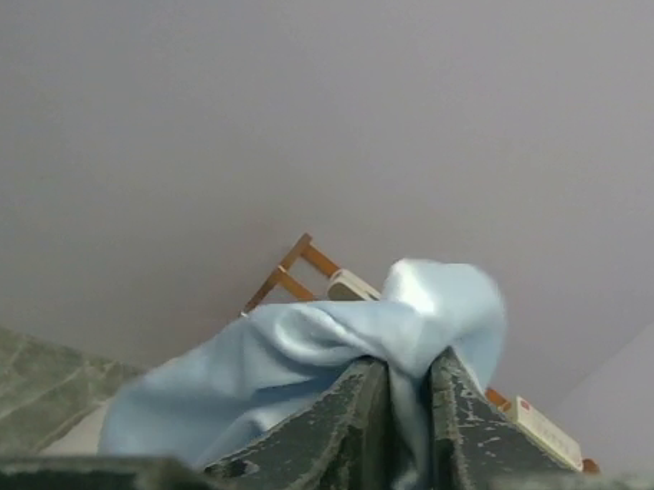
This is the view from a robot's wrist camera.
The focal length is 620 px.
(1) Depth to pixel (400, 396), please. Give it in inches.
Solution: 5.0
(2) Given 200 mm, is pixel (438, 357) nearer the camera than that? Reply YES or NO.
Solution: YES.
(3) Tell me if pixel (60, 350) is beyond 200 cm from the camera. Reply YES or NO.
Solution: NO.
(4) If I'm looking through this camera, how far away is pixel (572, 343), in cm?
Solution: 98.3
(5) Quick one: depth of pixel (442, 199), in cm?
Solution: 78.2
